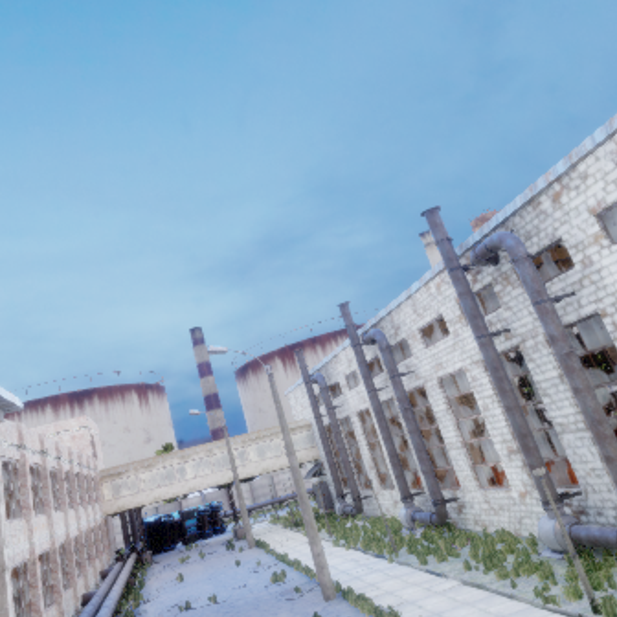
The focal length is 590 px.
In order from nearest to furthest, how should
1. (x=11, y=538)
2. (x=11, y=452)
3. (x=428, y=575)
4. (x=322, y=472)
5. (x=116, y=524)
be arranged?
(x=11, y=538), (x=11, y=452), (x=428, y=575), (x=322, y=472), (x=116, y=524)

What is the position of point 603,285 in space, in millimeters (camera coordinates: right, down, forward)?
(8652, -870, 19229)

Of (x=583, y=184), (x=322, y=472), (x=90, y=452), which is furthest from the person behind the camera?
(x=322, y=472)

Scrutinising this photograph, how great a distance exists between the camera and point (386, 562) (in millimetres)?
28456

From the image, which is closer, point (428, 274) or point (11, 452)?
point (11, 452)

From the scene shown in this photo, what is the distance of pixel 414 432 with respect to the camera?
32.2 metres

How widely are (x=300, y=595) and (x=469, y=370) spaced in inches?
463

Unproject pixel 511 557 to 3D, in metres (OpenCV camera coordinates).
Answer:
(7.05, 8.76, 24.13)

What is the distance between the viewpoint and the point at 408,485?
125 feet

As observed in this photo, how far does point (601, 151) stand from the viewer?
17.8 meters

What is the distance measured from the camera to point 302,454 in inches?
2164

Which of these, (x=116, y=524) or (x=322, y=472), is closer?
(x=322, y=472)

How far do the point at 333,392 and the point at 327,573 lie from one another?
79.3 feet

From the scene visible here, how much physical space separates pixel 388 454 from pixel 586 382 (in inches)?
697

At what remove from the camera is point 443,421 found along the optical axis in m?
31.3

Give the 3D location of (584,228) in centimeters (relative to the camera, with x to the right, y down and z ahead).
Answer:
(826, -260, 1923)

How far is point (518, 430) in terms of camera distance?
23.2m

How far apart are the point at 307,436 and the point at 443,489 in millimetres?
25763

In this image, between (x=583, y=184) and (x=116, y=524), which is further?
(x=116, y=524)

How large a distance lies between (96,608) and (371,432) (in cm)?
2189

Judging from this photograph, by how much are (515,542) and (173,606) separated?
52.8 feet

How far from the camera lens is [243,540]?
167 ft

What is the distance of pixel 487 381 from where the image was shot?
26572mm
